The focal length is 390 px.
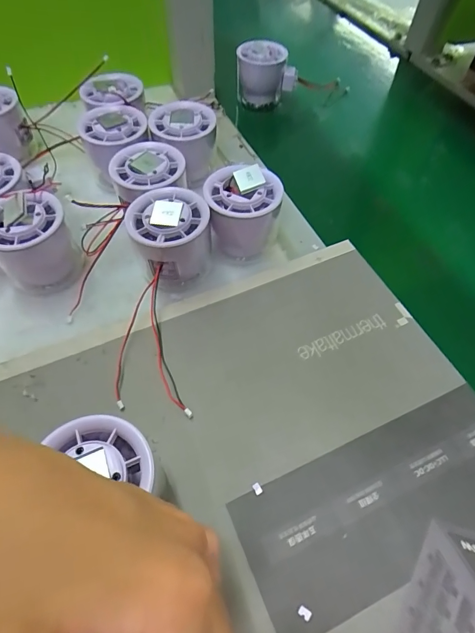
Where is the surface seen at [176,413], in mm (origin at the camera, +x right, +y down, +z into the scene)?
(-39, 61, 242)

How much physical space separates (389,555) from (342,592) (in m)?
0.030

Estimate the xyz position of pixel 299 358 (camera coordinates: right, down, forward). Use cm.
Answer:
(4.2, 2.8, 26.0)

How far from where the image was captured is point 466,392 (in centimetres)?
24.4

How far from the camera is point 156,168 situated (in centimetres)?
29.2

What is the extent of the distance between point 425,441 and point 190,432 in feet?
0.462

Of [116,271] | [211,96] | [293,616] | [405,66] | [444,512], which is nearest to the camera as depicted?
[293,616]

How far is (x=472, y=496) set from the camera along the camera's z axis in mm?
213

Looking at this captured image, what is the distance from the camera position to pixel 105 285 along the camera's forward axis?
0.303 meters

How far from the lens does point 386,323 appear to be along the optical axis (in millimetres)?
273

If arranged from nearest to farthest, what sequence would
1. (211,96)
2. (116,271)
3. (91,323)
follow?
(91,323), (116,271), (211,96)

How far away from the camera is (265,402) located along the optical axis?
0.811ft

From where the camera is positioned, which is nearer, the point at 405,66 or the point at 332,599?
the point at 332,599

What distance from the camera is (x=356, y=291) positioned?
11.24 inches

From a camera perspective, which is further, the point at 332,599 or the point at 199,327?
the point at 199,327

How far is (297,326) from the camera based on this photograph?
27.1 cm

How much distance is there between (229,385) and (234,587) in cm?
10.8

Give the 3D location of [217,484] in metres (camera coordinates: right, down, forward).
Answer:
(-0.011, 0.095, 0.220)

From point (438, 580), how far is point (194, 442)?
0.471ft

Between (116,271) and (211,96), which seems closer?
(116,271)

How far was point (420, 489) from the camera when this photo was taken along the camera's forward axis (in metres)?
0.215

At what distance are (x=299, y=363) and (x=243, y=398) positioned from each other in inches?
1.76

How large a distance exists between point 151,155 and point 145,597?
0.289 m
